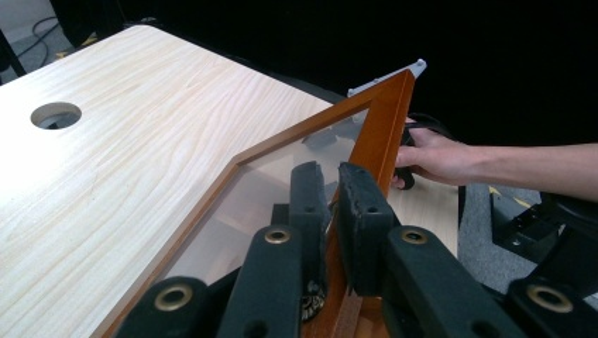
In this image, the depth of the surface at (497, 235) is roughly 136.2 cm.
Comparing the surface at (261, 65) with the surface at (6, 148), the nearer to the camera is the surface at (6, 148).
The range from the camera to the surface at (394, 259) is 6.9 cm.
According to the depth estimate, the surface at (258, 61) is 81.9 cm from the camera.
